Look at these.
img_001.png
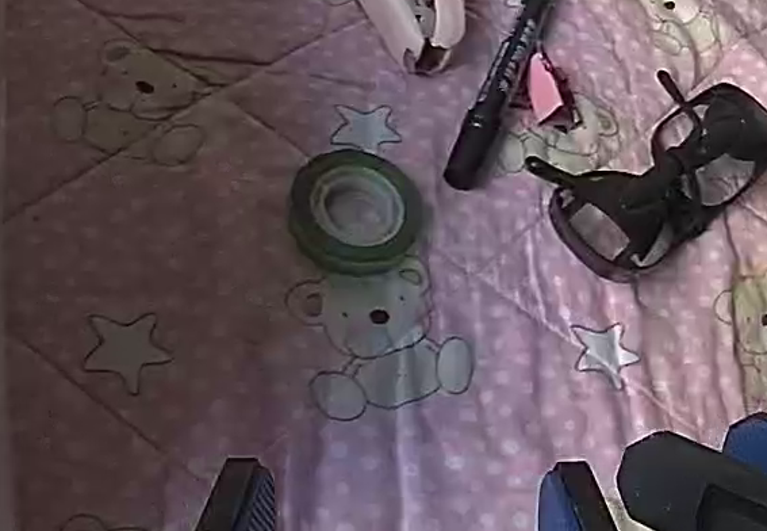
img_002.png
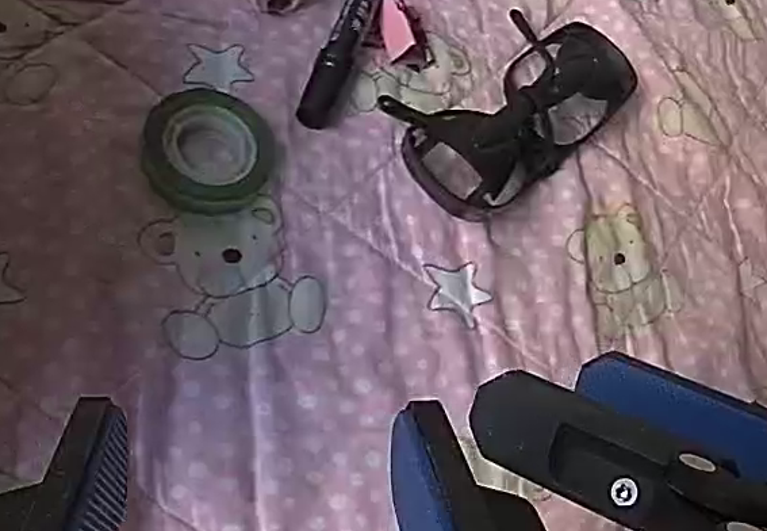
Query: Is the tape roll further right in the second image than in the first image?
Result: No
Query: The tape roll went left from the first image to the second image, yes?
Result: Yes
